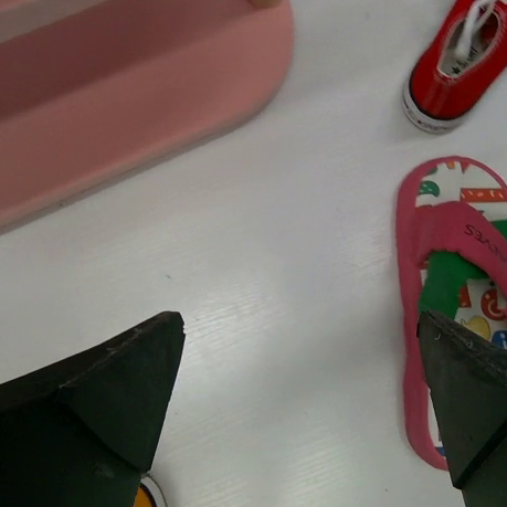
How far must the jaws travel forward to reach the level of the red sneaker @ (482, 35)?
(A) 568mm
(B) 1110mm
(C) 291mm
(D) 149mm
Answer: C
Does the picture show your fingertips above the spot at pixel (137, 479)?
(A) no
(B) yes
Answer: B
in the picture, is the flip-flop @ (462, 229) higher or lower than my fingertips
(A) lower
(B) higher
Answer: B
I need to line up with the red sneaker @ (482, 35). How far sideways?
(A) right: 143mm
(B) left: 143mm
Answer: A
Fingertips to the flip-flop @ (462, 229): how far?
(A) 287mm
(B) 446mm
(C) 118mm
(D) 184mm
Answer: D
